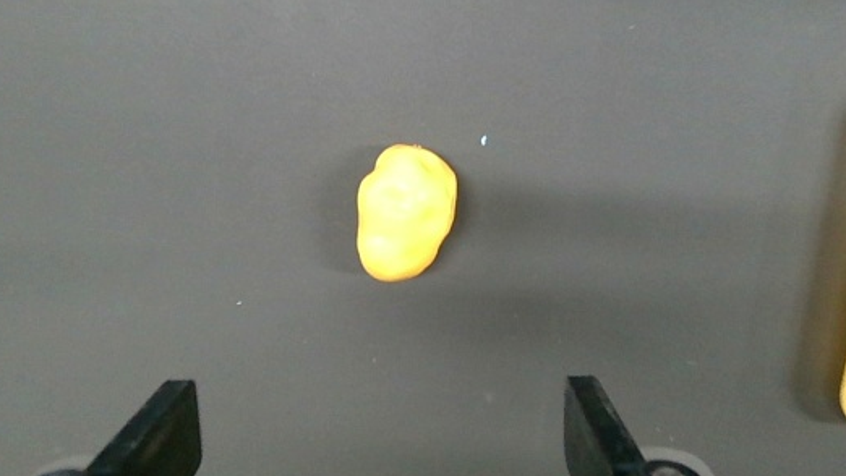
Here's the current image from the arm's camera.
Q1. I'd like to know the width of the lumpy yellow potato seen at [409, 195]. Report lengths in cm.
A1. Best guess: 6.3 centimeters.

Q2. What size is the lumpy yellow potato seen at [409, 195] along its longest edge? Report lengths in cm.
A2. It comes to about 9.0 centimeters.

